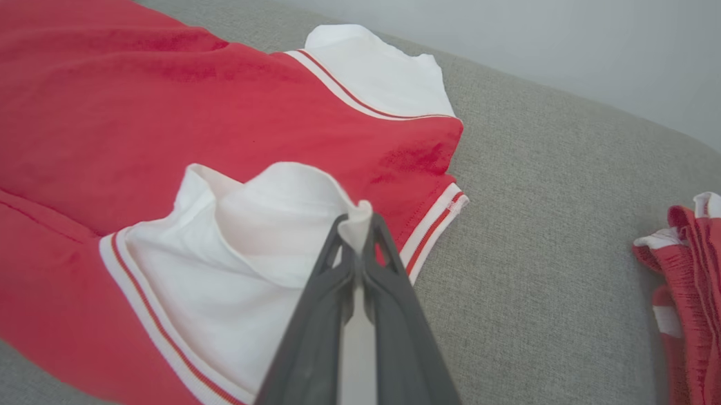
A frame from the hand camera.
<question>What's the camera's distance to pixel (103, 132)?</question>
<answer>22.4cm.</answer>
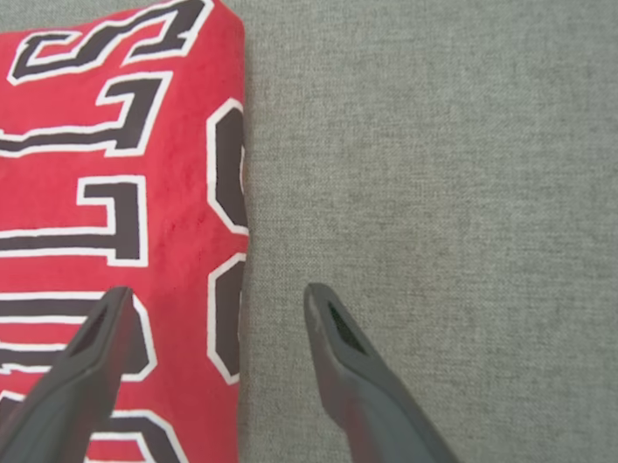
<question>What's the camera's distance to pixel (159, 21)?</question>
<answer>13.9cm.</answer>
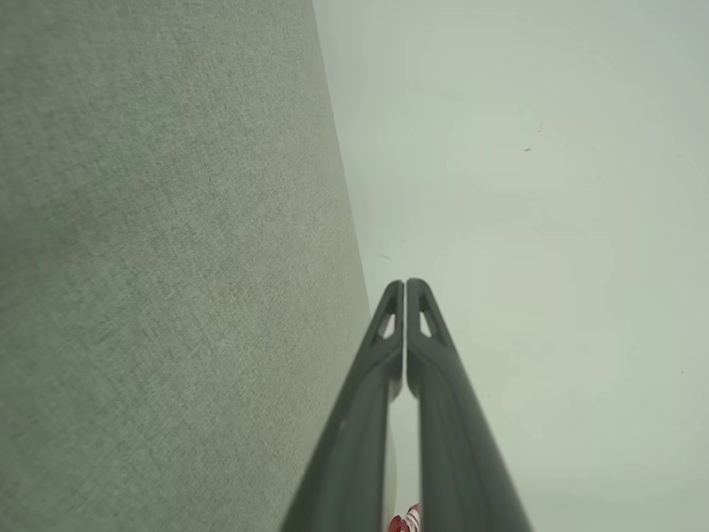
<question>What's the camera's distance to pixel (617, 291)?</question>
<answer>50.3cm.</answer>
